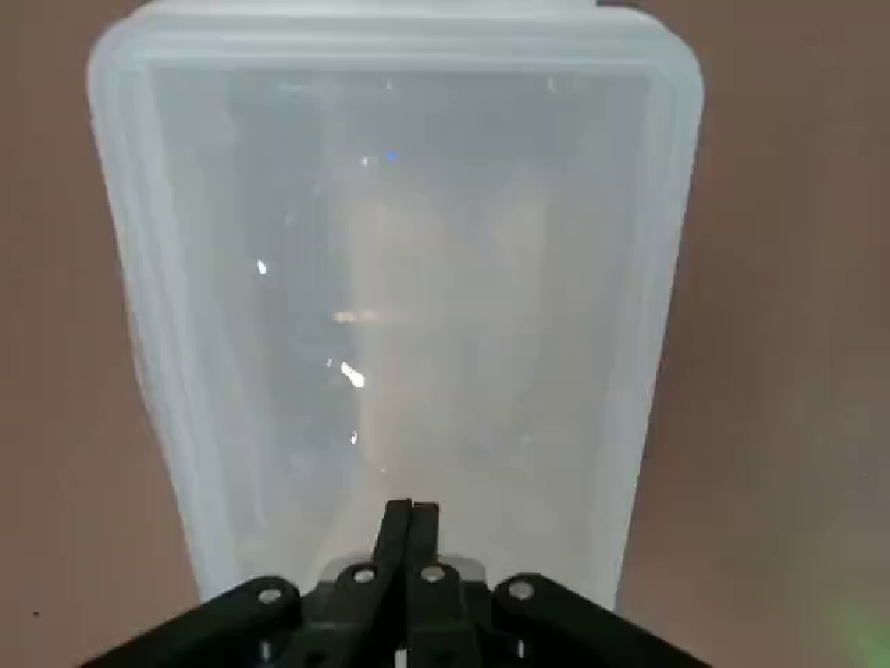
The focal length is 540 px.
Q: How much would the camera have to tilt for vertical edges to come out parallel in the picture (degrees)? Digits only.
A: 67
